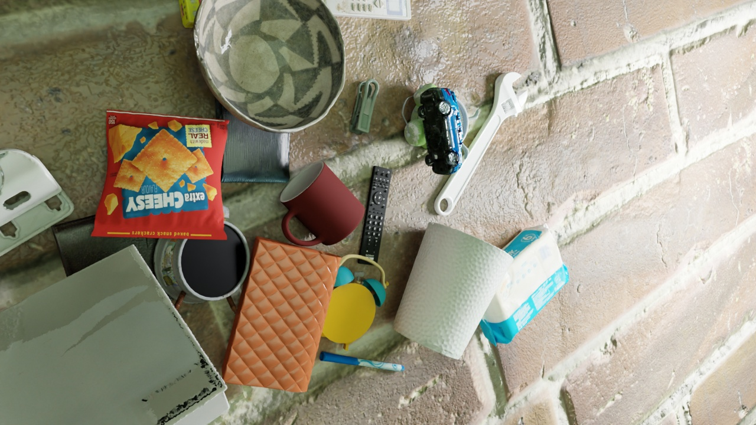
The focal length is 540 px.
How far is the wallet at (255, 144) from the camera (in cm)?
66.4
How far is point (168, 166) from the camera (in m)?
0.569
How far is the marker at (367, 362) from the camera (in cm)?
77.5
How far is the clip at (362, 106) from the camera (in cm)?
74.0
